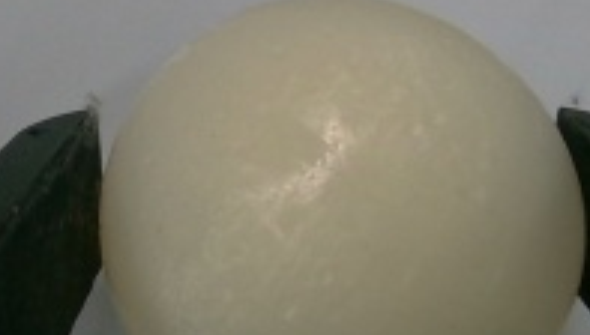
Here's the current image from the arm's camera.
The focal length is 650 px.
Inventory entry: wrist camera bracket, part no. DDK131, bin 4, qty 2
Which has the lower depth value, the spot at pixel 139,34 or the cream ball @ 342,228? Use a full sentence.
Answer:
Of the spot at pixel 139,34 and the cream ball @ 342,228, the lower depth value goes to the cream ball @ 342,228.
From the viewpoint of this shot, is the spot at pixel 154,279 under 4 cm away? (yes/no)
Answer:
No
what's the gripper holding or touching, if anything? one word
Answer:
Ball
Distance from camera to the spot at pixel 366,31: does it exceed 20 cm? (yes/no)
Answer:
No
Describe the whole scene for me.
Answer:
A smooth, rounded cream-coloured object fills most of the frame, with a shiny highlight near its middle and its bottom cut off by the image edge. Dark, angular gripper fingers sit at its left and right sides. The background is a plain pale grey surface.
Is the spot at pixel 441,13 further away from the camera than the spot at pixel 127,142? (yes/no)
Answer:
Yes
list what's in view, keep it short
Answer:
Round cream object, two dark gripper fingers, pale grey background
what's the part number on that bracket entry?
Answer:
DDK131
